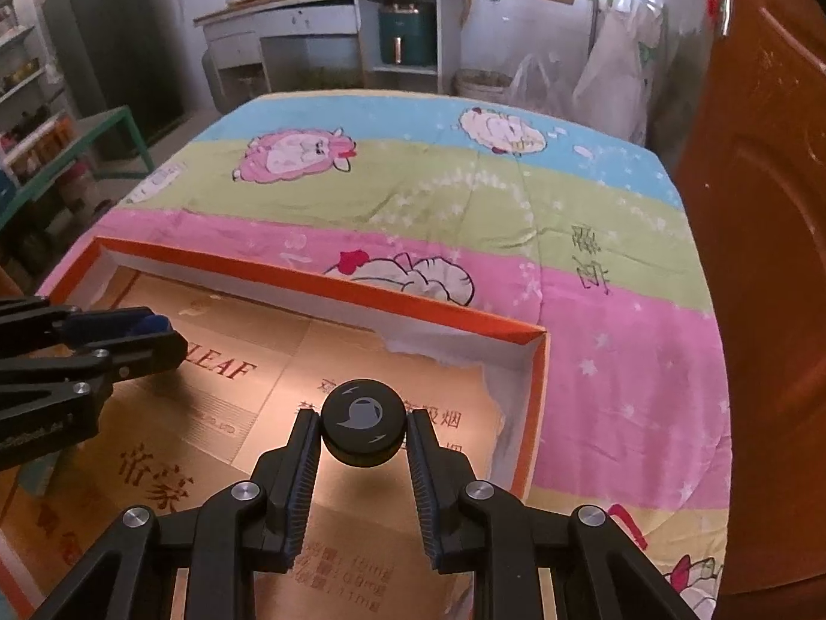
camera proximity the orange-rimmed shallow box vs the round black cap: The round black cap.
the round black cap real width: 0.028 metres.
